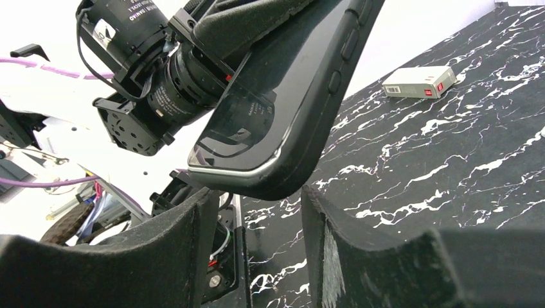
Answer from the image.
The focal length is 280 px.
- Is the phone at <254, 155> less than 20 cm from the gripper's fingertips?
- Yep
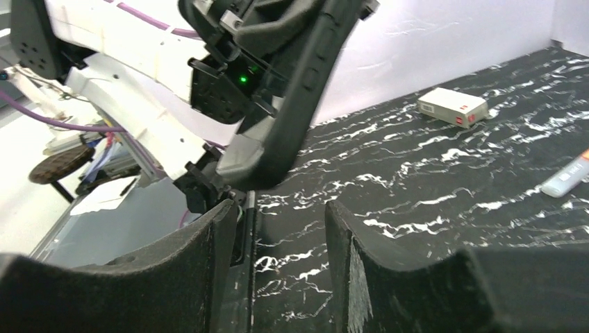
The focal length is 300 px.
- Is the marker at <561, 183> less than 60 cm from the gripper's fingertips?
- Yep
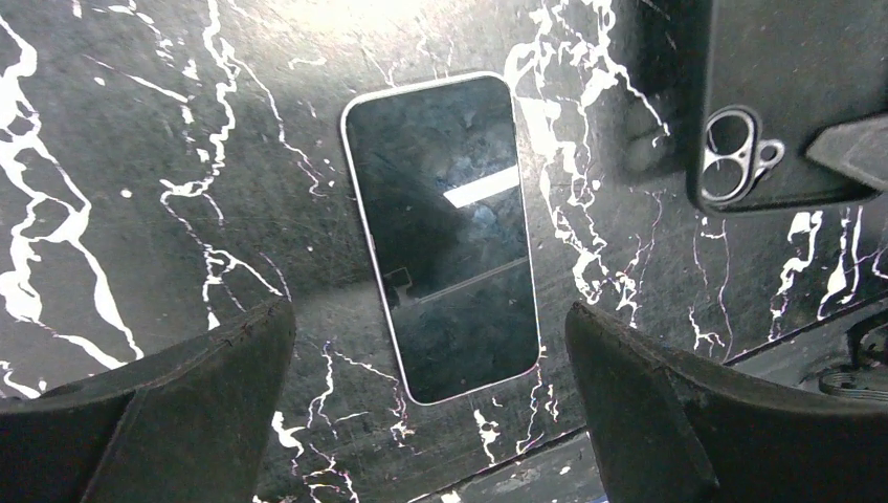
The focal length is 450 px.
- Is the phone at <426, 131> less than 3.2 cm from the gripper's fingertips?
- Nope
